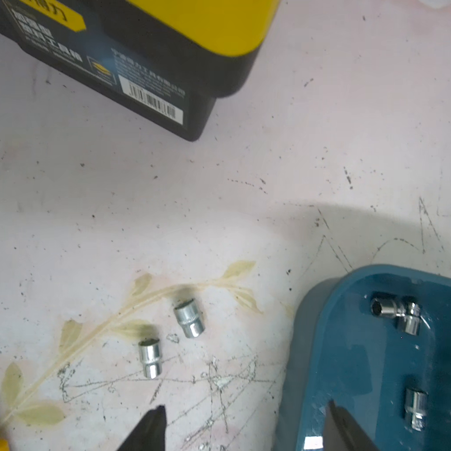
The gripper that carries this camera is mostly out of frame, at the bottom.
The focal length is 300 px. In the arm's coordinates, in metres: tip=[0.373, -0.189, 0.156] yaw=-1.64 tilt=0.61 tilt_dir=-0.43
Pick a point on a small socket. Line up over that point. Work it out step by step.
Small socket: pixel (188, 315)
Where the gripper would land: (202, 345)
Gap right in the image ≈ -0.012 m
Gap up in the image ≈ 0.023 m
Image right, in the arm's axes = (cos(yaw), sin(yaw)) = (cos(-1.64), sin(-1.64)) = (-0.069, -0.998)
Image up, in the arm's axes = (-sin(yaw), cos(yaw)) = (0.998, -0.069)
Move = gap right × image right + gap up × image up = -0.012 × (-0.069, -0.998) + 0.023 × (0.998, -0.069) = (0.024, 0.010) m
Target = tip + move = (0.373, -0.189) + (0.024, 0.010) = (0.397, -0.179) m
Distance to move = √(0.024² + 0.010²) = 0.026 m
Lined up before moving (within 0.02 m)? 0.026 ≥ 0.02, so no
